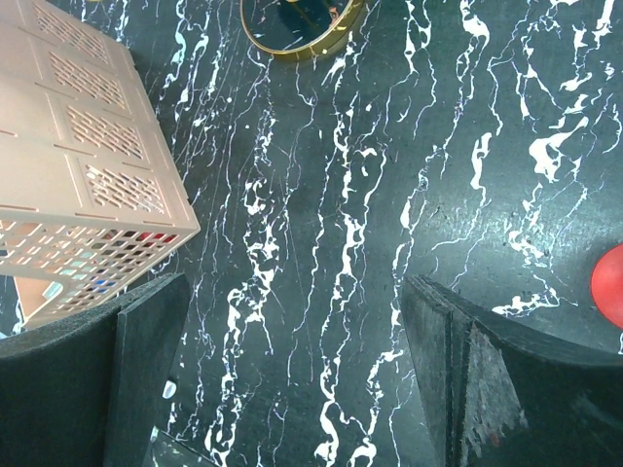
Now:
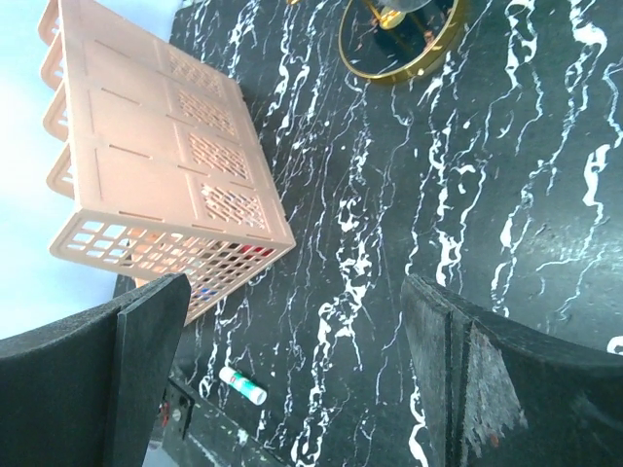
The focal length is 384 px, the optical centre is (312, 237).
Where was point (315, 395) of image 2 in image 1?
[227, 382]
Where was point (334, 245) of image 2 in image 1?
[240, 229]
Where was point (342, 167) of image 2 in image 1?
[246, 147]
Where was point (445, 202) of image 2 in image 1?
[349, 185]
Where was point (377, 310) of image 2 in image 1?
[286, 294]
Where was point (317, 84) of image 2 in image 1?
[218, 56]
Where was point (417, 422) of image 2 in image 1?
[327, 399]
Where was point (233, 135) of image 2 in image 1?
[123, 109]
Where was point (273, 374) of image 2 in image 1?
[182, 364]
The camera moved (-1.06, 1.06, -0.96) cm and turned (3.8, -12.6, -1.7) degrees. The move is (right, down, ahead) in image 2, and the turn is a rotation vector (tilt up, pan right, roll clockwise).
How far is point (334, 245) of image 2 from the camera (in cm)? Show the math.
Same point in image 1: (240, 229)
Lens distortion: small
With the camera's turn undone = (240, 229) rotated by (-3.8, 12.6, 1.7) degrees = (325, 254)
Shift in x = 325 - 334 = -9 px, too small to triangulate
Estimated depth ≈ 48.2 cm
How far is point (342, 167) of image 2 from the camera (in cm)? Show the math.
Same point in image 1: (246, 147)
Lens distortion: small
With the camera's turn undone = (246, 147) rotated by (-3.8, 12.6, 1.7) degrees = (334, 174)
Shift in x = 334 - 342 = -8 px, too small to triangulate
Estimated depth ≈ 49.1 cm
